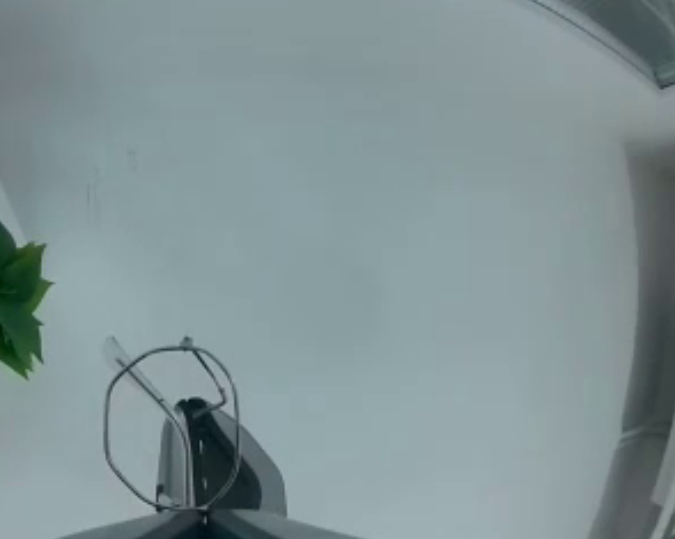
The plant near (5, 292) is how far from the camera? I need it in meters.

0.244 meters.

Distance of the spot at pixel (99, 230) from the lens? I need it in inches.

22.0 inches.

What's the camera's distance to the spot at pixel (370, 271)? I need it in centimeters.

71.1 centimeters.

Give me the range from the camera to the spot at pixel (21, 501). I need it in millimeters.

319 millimeters.

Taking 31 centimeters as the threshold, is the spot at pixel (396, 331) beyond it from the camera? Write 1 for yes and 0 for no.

1

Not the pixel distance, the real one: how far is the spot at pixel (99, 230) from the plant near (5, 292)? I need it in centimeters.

35.0 centimeters.

